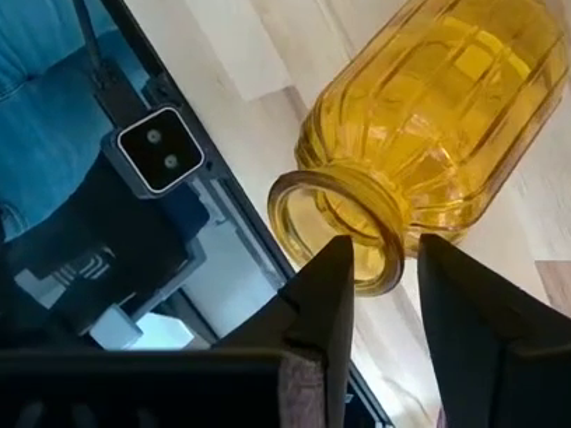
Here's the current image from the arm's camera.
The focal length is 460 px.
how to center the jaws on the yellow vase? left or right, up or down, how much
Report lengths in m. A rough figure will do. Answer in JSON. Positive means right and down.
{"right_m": 0.01, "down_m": -0.03}
